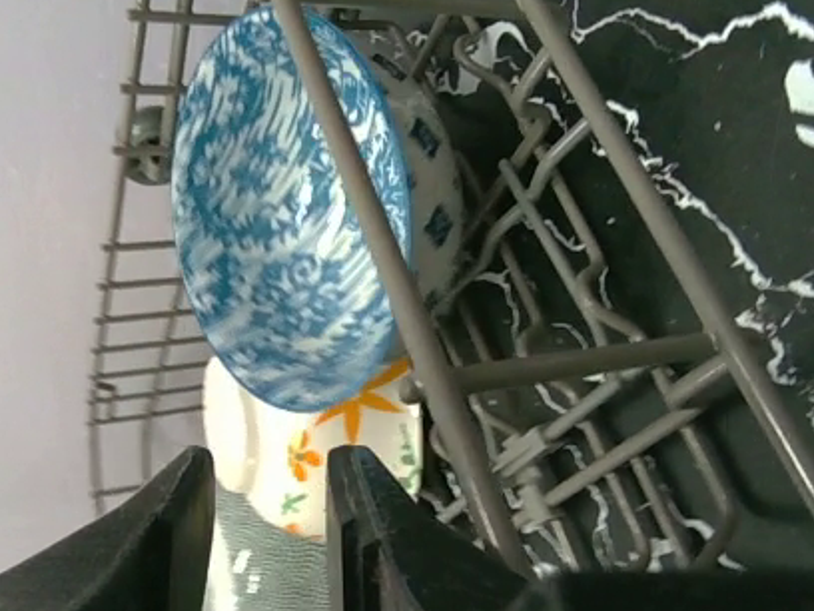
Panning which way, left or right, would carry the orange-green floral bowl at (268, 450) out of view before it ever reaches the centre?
right
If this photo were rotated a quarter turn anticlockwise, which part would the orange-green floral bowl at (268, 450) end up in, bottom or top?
bottom
